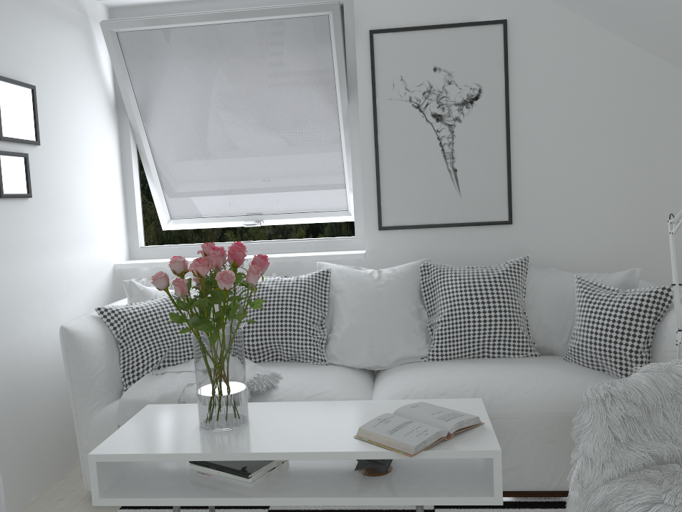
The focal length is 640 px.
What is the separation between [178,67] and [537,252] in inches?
87.8

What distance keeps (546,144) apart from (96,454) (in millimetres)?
2632

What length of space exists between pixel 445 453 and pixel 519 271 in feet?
4.75

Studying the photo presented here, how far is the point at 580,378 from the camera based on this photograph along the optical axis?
2584 mm

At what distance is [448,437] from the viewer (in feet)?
6.14

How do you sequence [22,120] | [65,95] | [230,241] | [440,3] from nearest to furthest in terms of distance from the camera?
[22,120]
[65,95]
[440,3]
[230,241]

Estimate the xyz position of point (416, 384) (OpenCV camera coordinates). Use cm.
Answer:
(31, 53, 264)

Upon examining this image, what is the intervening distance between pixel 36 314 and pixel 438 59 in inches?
92.5

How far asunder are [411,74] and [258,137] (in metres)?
0.98

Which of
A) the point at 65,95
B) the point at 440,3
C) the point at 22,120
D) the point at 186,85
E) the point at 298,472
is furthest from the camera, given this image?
the point at 186,85

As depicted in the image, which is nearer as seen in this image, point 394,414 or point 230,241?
point 394,414

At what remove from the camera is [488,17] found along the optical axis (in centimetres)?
334

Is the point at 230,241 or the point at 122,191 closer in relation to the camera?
the point at 122,191

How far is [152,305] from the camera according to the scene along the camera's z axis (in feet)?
9.79

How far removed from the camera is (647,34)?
3097 millimetres

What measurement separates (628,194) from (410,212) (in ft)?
3.76

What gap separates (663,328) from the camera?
8.24ft

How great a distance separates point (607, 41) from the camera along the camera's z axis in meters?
3.30

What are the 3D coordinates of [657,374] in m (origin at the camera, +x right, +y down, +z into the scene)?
(0.90, 0.34, 1.81)

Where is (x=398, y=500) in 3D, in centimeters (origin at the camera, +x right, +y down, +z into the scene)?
(16, 70, 181)

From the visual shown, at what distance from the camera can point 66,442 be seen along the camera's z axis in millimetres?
3021

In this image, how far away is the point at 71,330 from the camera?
2.65 metres
